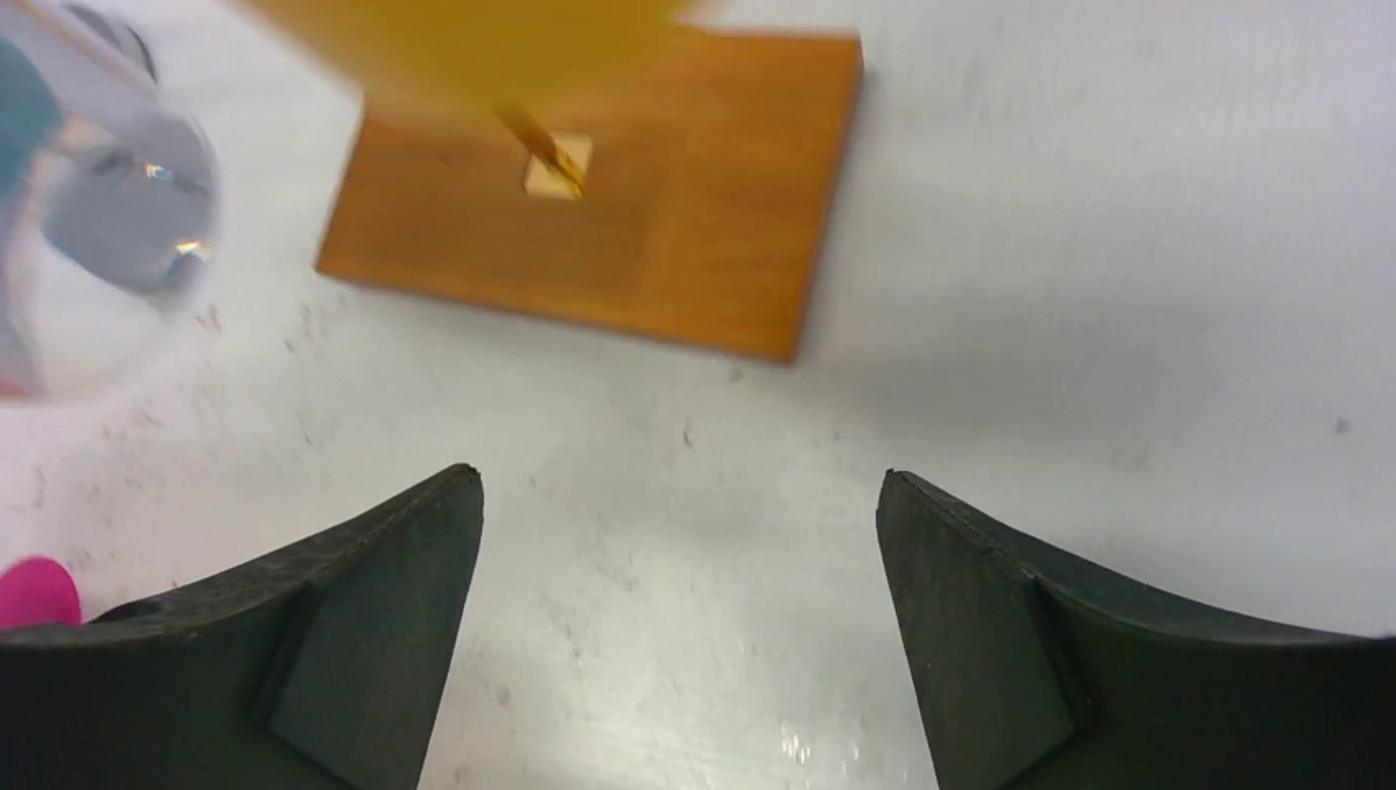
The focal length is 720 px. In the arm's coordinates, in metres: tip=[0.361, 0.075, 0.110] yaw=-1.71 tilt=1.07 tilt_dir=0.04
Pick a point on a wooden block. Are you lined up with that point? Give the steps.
Wooden block: at (670, 259)
Going straight down, the gripper lands at: (778, 497)
Gap right in the picture ≈ -0.034 m
Gap up in the picture ≈ 0.086 m
Picture right, in the arm's axes = (cos(yaw), sin(yaw)) = (cos(-1.71), sin(-1.71)) = (-0.139, -0.990)
Picture up, in the arm's axes = (-sin(yaw), cos(yaw)) = (0.990, -0.139)
Move = gap right · picture right + gap up · picture up = -0.034 · (-0.139, -0.990) + 0.086 · (0.990, -0.139) = (0.090, 0.022) m
Goal = tip + move = (0.361, 0.075) + (0.090, 0.022) = (0.451, 0.097) m
Length of the move = √(0.090² + 0.022²) = 0.093 m
Lined up (within 0.02 m)? 0.093 ≥ 0.02, so no
